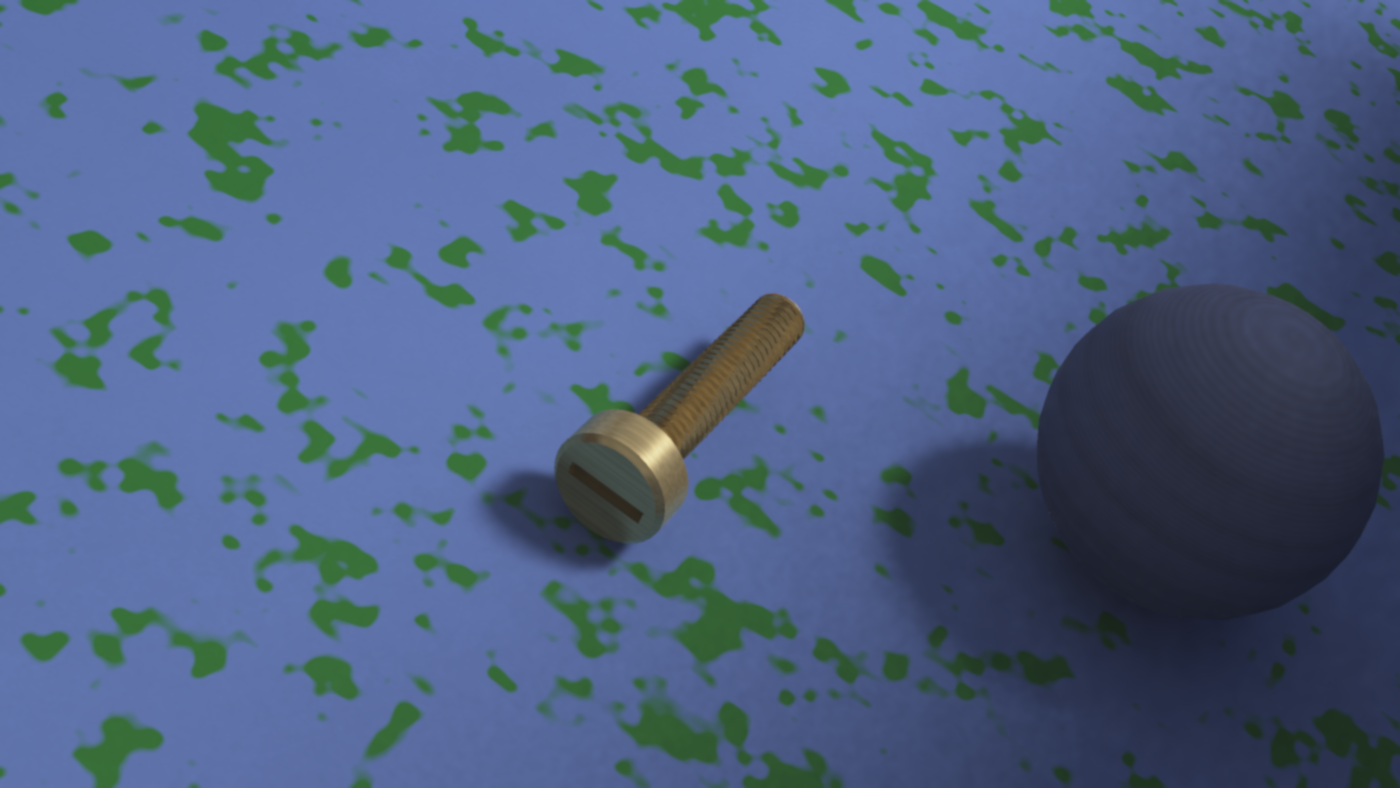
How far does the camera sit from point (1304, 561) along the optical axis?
0.767ft

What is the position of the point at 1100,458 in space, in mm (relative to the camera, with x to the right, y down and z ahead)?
(48, 8, 235)

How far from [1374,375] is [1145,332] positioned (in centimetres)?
9.3

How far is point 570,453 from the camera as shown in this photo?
22.7 cm

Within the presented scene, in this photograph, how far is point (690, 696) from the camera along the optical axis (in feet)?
0.726

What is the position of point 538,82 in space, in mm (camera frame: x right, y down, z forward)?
(-24, -46, 288)

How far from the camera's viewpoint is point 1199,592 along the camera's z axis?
0.776 feet

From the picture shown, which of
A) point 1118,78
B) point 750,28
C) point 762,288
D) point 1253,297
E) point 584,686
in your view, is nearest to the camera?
point 584,686

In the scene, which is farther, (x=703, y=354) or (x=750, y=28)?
(x=750, y=28)

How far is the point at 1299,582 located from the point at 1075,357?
3.9cm

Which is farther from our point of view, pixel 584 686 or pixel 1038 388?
pixel 1038 388

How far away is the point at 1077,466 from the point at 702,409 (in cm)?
4.6

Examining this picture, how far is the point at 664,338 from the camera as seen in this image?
0.260 metres

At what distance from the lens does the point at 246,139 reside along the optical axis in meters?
0.258

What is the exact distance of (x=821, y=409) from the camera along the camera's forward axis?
0.858 ft

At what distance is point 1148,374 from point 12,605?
0.429ft

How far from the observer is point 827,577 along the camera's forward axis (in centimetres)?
24.1
